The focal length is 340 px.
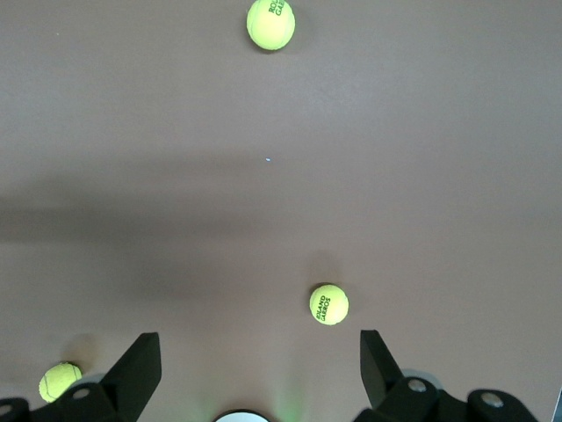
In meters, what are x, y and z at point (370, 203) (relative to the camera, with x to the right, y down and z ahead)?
(0.151, -0.015, 0.590)

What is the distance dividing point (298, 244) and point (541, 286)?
1.567ft

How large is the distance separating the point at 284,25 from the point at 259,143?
17.7 cm

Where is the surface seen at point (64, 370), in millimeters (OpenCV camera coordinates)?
(-405, 293, 624)

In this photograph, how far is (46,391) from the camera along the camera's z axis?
0.604 metres

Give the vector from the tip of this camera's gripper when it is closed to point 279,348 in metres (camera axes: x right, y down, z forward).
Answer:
(0.004, 0.206, 0.499)

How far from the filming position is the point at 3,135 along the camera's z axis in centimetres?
54.0

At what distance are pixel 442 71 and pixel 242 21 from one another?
321 mm

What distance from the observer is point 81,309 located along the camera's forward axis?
62.7 centimetres

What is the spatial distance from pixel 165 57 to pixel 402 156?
411mm

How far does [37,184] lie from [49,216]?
58mm

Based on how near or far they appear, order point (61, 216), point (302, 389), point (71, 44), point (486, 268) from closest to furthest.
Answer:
point (71, 44) → point (61, 216) → point (486, 268) → point (302, 389)

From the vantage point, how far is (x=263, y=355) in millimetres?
666

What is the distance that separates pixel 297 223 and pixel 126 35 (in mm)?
397

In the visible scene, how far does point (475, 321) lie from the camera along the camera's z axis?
661 mm

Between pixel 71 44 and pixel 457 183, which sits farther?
pixel 457 183

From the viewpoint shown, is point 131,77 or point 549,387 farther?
point 549,387

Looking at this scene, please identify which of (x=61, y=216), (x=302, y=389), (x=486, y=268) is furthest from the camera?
(x=302, y=389)

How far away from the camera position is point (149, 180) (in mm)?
567

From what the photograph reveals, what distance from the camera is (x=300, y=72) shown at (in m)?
0.529

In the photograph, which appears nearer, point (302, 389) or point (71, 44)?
point (71, 44)

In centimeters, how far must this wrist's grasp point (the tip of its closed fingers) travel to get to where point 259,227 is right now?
43.3

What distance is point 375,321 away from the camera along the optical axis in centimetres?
65.4

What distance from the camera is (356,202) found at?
0.588 meters

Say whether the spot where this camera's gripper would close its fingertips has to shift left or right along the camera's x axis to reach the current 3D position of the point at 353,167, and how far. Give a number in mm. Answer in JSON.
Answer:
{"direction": "right", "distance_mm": 129}

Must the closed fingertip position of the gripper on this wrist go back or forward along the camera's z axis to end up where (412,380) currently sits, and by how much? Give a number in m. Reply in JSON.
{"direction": "back", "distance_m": 0.058}

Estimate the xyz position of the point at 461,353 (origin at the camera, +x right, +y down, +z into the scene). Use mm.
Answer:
(360, 286, 680)
